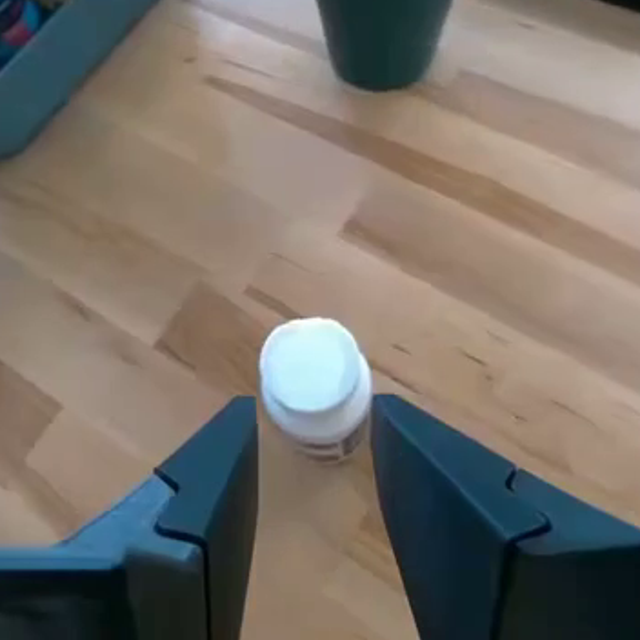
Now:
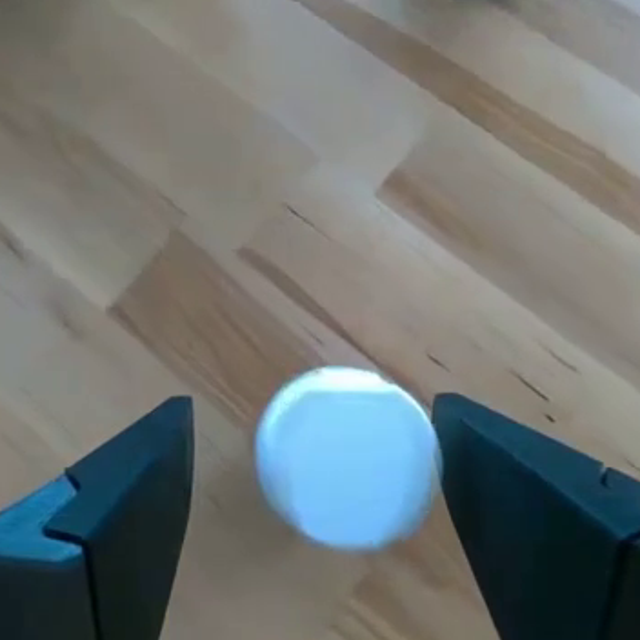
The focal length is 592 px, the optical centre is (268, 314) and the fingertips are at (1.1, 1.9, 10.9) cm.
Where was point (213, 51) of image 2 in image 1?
[208, 154]
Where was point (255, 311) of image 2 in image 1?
[262, 332]
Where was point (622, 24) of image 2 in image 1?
[505, 95]
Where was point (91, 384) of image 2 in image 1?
[148, 400]
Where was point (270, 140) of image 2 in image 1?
[257, 210]
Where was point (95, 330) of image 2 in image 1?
[146, 360]
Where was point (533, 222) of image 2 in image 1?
[459, 240]
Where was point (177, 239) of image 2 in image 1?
[200, 288]
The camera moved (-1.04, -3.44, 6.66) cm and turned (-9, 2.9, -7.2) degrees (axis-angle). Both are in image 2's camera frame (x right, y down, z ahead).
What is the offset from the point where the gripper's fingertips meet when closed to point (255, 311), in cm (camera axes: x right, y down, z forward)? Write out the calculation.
Match in image 1: (262, 332)
Lens distortion: small
Without the rotation = (262, 332) rotated by (9, -2.9, 7.2) degrees = (236, 236)
Parallax in y = 236 − 311 = -75 px
Pixels from centre = 236 − 314 = -78 px
Depth = (focal length × move down − pixels from centre × move ahead) / parallax = (592 × (-3.44) − (-78) × 6.66) / (-75) = (-2036.48 − (-519.48)) / (-75) = -1517 / (-75) = 20.2 cm
Right of the camera = (x − centre x) × depth / focal length = (255 − 268) × 20.2 / 592 = -0.4 cm
Down from the camera = (y − centre y) × depth / focal length = (311 − 314) × 20.2 / 592 = -0.1 cm
Offset = (right, down, depth) − fingertips = (-0.4, -0.1, 20.2) − (1.1, 1.9, 10.9) = (-1.5, -2.0, 9.3) cm
If I closed now, would that point be between the fingertips? no
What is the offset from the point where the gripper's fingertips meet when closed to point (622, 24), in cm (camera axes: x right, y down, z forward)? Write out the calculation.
Match in image 1: (505, 95)
Lens distortion: small
Without the rotation = (505, 95) rotated by (9, -2.9, 7.2) degrees = (519, 20)
Parallax in x = 519 − 622 = -103 px
Pixels from centre = 519 − 268 = 251 px
Depth = (focal length × move right − pixels from centre × move ahead) / parallax = (592 × (-1.04) − 251 × 6.66) / (-103) = (-615.68 − 1671.66) / (-103) = -2287.34 / (-103) = 22.2 cm
Right of the camera ≈ 13.4 cm
Down from the camera ≈ -11.0 cm
Offset = (right, down, depth) − fingertips = (13.4, -11.0, 22.2) − (1.1, 1.9, 10.9) = (12.3, -12.9, 11.3) cm
If I closed now, would that point be between the fingertips? no
